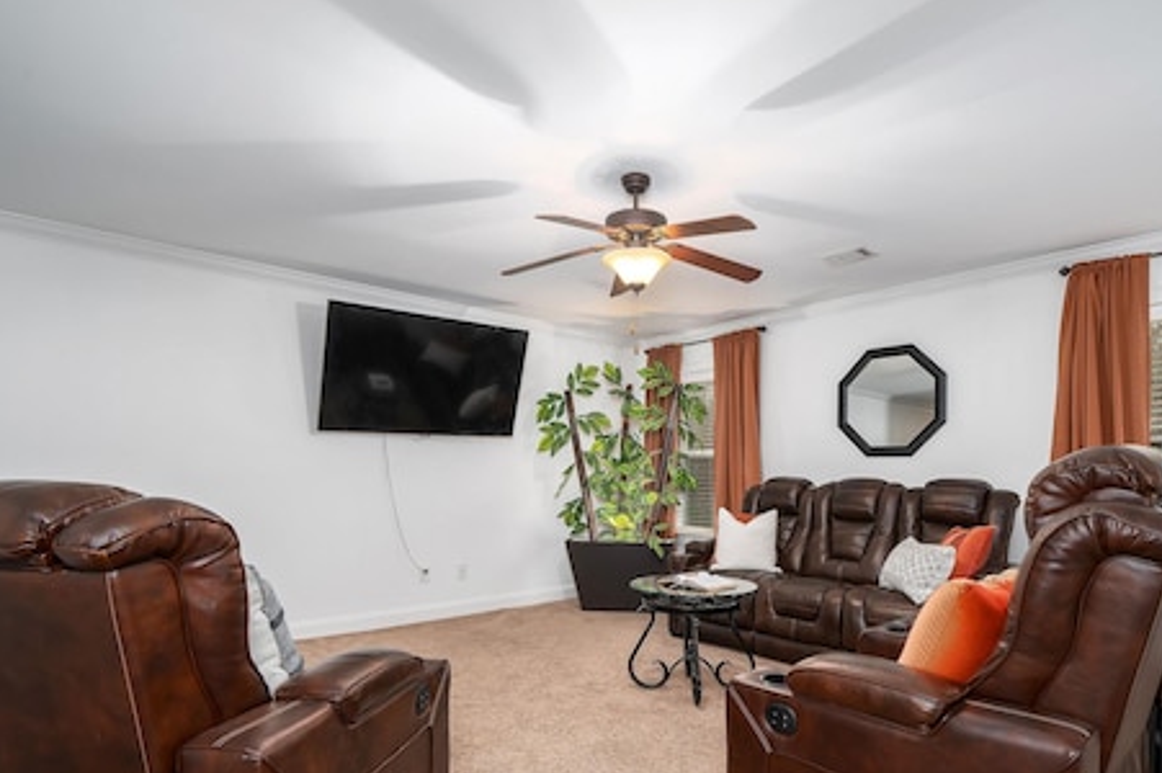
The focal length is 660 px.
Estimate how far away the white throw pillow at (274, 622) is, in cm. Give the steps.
Opposite edges: (246, 564), (289, 679)
Physical span: about 27.6 cm
Apparent span = sqrt((289 - 246)^2 + (679 - 564)^2) = 123 px
Depth = focal length * physical span / apparent span = 660 * 27.6 / 123 = 148.1 cm
